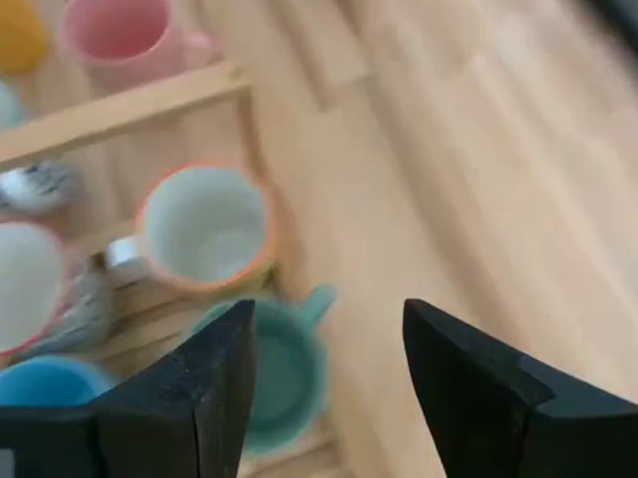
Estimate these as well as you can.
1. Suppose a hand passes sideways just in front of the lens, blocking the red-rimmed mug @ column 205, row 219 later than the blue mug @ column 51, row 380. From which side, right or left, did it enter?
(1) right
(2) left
(2)
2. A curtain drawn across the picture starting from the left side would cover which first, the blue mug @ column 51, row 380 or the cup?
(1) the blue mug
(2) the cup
(1)
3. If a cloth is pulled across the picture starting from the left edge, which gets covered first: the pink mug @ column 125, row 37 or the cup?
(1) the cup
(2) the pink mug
(2)
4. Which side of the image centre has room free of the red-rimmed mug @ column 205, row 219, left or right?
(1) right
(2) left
(1)
